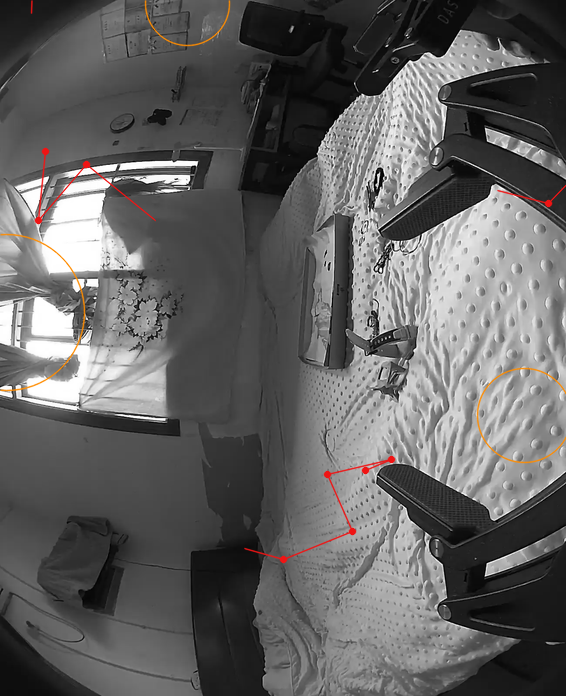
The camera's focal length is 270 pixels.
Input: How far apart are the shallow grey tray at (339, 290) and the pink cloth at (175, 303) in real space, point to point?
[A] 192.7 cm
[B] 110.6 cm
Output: B
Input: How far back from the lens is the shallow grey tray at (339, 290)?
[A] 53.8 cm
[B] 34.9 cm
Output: A
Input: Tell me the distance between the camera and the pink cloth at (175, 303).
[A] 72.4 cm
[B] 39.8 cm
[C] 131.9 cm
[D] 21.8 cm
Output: C
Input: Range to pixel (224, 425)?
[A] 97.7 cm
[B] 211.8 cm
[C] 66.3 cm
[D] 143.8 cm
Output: D
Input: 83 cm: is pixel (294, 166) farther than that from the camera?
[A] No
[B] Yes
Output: B
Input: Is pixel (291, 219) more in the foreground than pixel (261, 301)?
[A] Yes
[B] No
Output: A
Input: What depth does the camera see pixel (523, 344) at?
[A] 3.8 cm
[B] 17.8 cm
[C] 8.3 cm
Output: B
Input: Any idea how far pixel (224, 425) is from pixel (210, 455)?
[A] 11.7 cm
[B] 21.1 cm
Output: B
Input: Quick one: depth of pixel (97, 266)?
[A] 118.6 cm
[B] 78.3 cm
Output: A
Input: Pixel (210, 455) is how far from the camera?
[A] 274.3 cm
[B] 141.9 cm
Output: B
